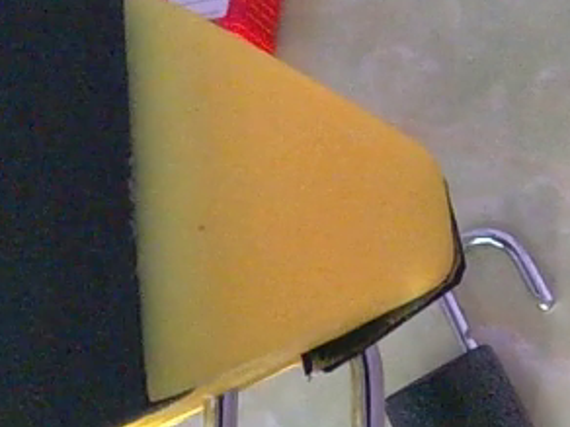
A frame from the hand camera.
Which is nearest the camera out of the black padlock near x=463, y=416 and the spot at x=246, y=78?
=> the spot at x=246, y=78
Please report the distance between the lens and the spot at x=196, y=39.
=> about 6.9 centimeters
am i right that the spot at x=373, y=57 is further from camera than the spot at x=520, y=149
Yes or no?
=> yes
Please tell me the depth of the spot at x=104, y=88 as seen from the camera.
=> about 6.6 centimeters
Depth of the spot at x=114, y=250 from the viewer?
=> about 6.4 centimeters
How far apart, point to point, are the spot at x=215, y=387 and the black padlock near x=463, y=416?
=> about 12.4 centimeters
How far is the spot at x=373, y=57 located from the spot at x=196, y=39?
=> about 17.5 centimeters
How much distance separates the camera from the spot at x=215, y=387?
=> about 6.9 centimeters
